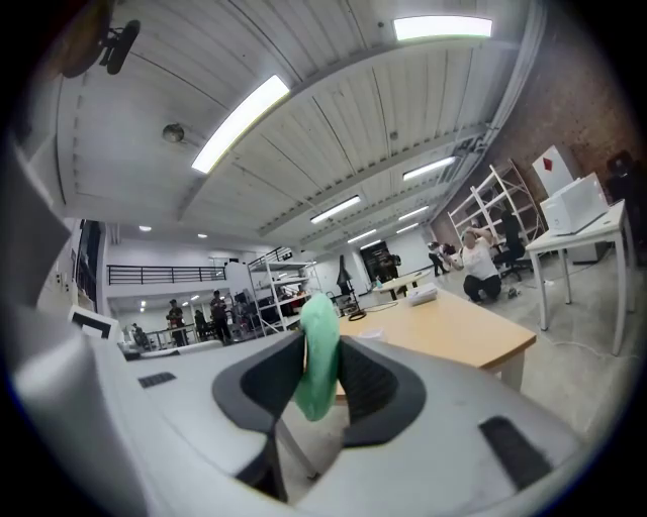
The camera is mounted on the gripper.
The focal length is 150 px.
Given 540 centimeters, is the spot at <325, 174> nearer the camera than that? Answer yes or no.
yes
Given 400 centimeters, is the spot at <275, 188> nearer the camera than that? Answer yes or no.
yes
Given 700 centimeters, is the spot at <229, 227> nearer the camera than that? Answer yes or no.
yes
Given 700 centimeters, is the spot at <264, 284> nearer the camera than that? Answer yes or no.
yes
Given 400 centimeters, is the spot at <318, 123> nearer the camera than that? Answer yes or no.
yes
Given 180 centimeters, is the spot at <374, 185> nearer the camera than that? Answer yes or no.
no
